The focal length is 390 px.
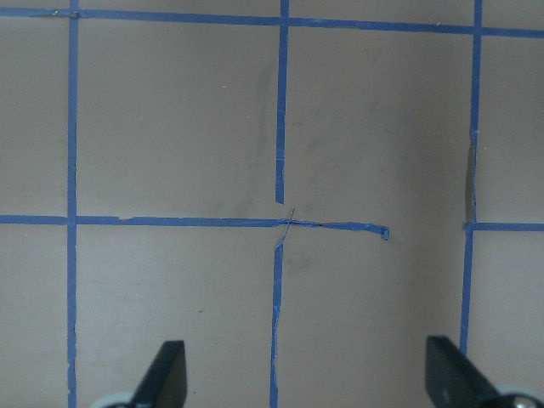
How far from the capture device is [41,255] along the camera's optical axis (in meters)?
0.47

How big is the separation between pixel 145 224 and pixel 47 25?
0.25 meters

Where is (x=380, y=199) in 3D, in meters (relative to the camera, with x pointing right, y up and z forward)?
(0.131, 0.008, 0.483)

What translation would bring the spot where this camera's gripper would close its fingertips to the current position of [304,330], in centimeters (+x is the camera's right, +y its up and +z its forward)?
(2.7, -9.7, 32.9)

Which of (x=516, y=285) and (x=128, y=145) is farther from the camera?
(x=516, y=285)

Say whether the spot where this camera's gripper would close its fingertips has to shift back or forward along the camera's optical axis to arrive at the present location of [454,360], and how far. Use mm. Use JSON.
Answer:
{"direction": "back", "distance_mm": 36}

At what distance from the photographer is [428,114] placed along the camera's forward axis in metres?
0.48

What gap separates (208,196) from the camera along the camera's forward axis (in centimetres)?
47.2

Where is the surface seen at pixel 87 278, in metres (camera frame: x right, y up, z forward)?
(-0.222, -0.087, 0.471)

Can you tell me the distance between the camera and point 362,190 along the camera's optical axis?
1.579 feet

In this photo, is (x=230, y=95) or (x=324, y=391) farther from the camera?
(x=324, y=391)

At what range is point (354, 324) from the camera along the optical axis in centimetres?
49.2

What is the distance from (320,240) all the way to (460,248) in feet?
0.58

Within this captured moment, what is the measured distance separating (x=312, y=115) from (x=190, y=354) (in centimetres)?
32.7

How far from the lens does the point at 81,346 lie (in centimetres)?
47.6

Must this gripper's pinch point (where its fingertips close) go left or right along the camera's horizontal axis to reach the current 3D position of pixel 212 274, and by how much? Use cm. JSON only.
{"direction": "left", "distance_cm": 8.5}

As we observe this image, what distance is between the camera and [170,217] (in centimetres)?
47.2

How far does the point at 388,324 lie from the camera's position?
1.622ft

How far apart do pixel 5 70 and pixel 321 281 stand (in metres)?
0.45

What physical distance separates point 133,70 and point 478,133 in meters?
0.42

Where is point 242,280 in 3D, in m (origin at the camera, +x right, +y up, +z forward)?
(-0.037, -0.091, 0.481)

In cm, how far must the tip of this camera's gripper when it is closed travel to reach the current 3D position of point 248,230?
32.1

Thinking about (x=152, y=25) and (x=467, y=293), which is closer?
(x=152, y=25)

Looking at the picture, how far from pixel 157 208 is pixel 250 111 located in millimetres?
159

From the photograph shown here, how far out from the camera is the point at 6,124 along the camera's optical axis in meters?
0.46
